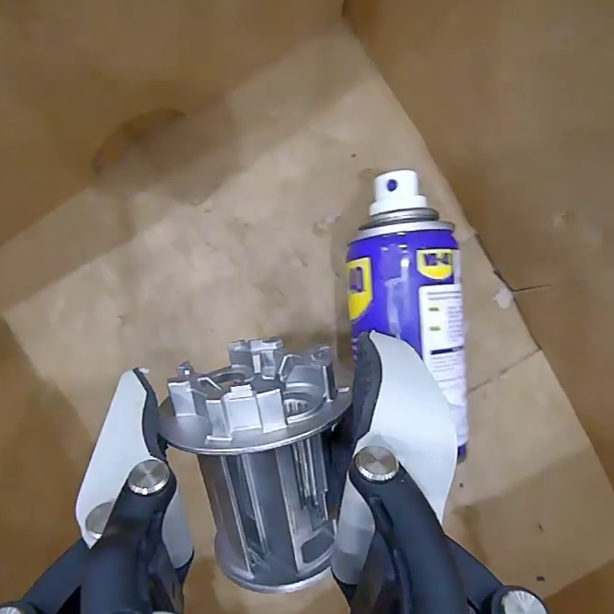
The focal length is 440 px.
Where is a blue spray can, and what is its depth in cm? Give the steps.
Position in the image: (417, 291)
Edge pixels: (349, 317), (463, 311)
Span in the image = √((463 - 349)² + (317 - 311)²) = 114 px
Actual span ≈ 4.5 cm
Distance from the camera = focal length · actual span / span in the image = 440 · 4.5 / 114 = 17.4 cm
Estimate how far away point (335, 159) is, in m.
0.203
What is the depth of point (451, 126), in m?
0.171
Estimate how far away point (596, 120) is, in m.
0.109
